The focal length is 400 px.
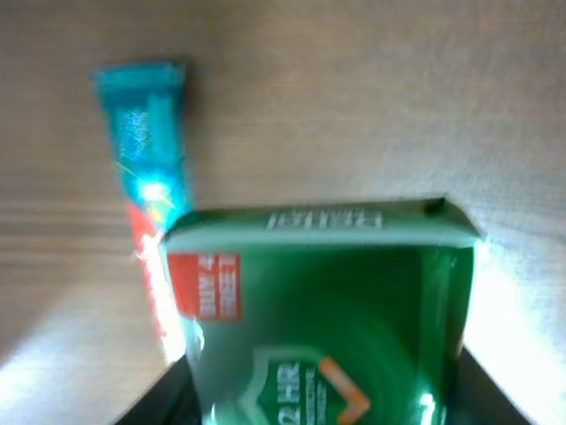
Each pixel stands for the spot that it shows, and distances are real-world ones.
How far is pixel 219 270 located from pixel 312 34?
12.9 centimetres

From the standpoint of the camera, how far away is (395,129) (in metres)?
0.172

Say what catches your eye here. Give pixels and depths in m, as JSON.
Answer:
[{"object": "green-and-white packet", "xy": [323, 327], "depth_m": 0.061}]

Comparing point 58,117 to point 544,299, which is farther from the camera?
point 544,299

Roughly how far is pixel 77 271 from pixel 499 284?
211 mm

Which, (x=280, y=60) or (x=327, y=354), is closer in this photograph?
(x=327, y=354)

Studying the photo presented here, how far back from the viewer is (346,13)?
0.513 feet

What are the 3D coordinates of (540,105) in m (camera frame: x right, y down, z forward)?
(0.110, -0.046, 0.166)

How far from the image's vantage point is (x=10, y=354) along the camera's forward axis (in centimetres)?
22.2

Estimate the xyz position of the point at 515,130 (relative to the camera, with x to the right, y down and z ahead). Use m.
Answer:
(0.102, -0.036, 0.170)

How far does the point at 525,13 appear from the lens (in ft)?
0.504

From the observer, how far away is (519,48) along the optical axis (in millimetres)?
158

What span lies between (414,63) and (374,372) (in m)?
0.137

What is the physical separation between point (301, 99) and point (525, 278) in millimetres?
143

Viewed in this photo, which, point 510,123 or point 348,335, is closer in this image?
point 348,335

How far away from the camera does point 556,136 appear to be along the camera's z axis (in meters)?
0.170

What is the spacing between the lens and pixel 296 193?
0.183 metres

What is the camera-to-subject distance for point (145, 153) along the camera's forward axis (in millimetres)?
167
